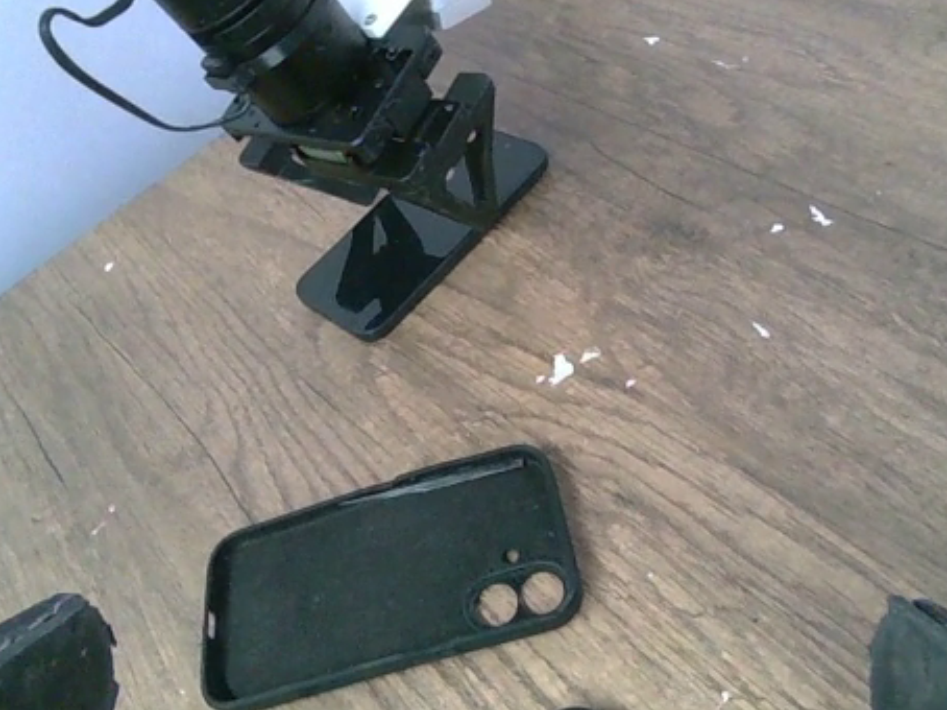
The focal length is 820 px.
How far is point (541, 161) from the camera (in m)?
0.442
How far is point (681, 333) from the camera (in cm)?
35.7
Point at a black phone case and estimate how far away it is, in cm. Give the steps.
Location: (359, 585)
Edge pixels: (204, 627), (567, 527)
Apparent span = √((567 − 204)² + (627 − 527)²) = 377 px
Actual span ≈ 15.4 cm
Depth = focal length × actual span ÷ apparent span = 820 × 15.4 ÷ 377 = 33.5 cm
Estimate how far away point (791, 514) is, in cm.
29.4
